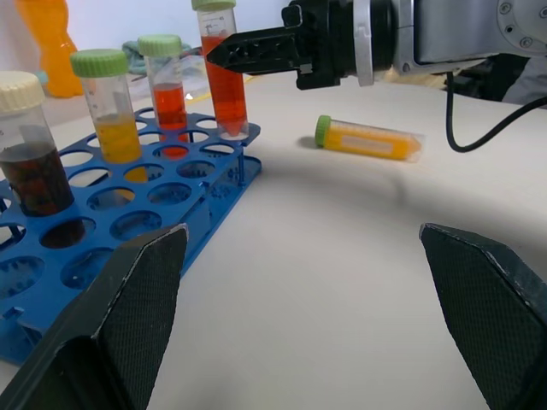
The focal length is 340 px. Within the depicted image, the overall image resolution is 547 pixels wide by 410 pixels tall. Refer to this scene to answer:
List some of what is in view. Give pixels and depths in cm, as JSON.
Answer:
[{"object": "yellow tube", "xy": [368, 138], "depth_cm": 37.7}]

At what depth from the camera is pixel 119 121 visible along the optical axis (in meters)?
0.243

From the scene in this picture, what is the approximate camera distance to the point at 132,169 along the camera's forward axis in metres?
0.255

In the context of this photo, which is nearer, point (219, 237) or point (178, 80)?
point (219, 237)

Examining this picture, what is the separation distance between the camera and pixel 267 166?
1.160 ft

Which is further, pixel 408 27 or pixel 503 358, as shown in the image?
pixel 408 27

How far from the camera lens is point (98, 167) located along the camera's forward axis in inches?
10.00

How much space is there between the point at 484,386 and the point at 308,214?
0.701 feet

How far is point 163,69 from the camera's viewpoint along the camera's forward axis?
0.929 feet

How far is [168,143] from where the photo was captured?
29.1cm

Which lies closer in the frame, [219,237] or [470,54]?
[470,54]

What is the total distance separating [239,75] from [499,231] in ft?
0.800

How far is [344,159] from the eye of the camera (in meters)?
0.372

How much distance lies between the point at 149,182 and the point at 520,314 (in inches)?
8.68

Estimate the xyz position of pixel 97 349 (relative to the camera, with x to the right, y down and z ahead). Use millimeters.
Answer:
(-29, 24, 56)

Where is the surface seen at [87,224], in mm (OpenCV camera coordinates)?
(-113, 12, 207)

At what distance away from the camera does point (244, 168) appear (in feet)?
1.093

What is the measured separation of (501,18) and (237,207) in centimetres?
21.8
